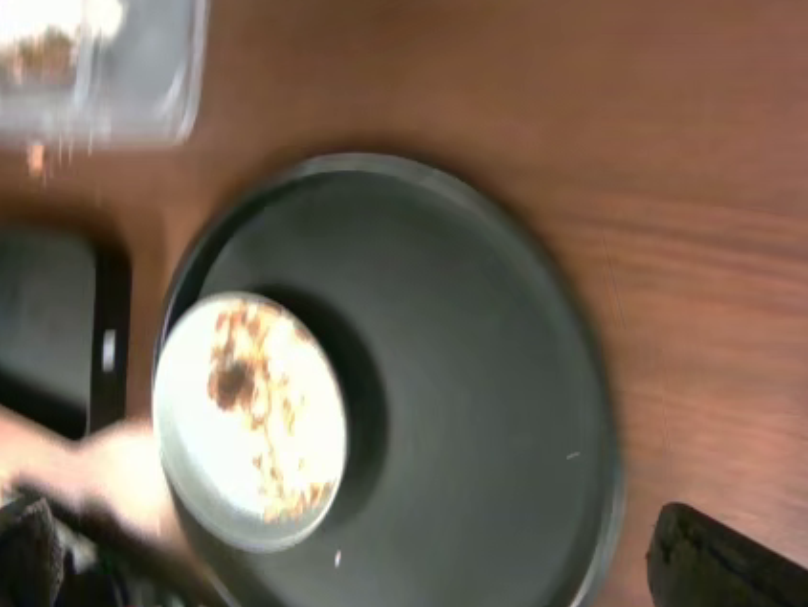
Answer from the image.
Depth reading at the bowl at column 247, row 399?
It's 47.4 cm away.
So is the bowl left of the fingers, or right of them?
Hmm, left.
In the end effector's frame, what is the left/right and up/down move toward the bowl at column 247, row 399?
The gripper should go 8.1 cm to the left and 19.1 cm down.
